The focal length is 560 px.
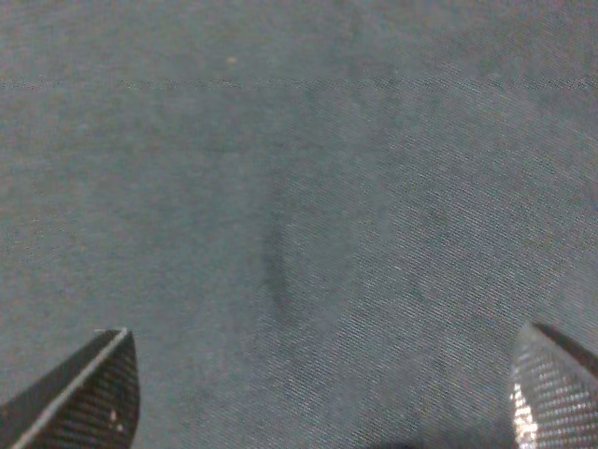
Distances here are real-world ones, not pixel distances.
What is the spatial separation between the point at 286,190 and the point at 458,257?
0.369ft

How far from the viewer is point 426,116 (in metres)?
0.357

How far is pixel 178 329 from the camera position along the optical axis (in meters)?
0.342

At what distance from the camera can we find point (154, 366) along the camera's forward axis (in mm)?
340

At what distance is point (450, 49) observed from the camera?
0.366 meters

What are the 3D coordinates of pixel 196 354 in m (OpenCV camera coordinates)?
(-0.064, 0.076, 0.340)

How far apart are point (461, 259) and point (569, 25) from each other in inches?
6.53

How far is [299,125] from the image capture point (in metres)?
0.360

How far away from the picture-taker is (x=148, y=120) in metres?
0.364

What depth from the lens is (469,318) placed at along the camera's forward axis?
1.111 ft

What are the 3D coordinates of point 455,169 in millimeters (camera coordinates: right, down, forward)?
(93, -36, 351)

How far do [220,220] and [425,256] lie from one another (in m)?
0.128

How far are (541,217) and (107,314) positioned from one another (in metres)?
0.269

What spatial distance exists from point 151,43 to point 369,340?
0.235 metres

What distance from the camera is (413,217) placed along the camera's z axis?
1.138 ft

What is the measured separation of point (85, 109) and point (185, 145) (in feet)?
0.228

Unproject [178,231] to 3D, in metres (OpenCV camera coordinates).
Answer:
(-0.078, 0.002, 0.352)

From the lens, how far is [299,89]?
0.364 meters
